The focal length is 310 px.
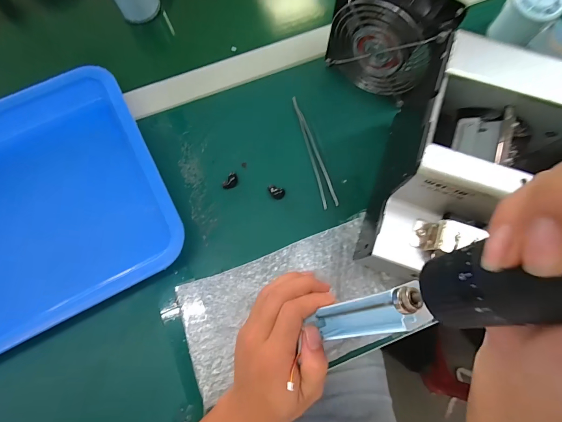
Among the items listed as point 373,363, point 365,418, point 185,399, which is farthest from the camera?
point 373,363

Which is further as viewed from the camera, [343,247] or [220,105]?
[220,105]

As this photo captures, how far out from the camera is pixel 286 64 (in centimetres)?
39.5

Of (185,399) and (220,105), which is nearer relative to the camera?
(185,399)

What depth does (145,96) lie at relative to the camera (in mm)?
372

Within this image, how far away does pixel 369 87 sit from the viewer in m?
0.384

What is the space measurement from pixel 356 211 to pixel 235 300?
0.545 ft

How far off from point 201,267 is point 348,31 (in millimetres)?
303

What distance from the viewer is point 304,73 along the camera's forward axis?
0.398 metres

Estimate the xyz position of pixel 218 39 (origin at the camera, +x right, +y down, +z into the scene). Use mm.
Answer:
(-106, -290, 528)

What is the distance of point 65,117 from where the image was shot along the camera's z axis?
16.68 inches

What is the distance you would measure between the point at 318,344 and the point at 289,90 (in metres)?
0.291

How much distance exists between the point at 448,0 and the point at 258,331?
34.9 centimetres

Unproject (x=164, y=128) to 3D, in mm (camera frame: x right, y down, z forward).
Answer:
(-144, -102, 386)

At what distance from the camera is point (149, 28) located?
0.450 metres

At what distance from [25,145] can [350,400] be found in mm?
581

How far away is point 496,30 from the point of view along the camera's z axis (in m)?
0.400

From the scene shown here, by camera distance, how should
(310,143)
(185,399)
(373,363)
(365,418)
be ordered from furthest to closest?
(373,363)
(365,418)
(310,143)
(185,399)

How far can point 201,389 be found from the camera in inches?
12.21

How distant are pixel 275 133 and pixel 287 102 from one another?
43 mm

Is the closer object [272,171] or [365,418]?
[272,171]

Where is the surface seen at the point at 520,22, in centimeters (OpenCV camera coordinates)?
(28.7, -22.7, 37.4)

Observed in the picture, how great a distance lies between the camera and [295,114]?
1.244ft
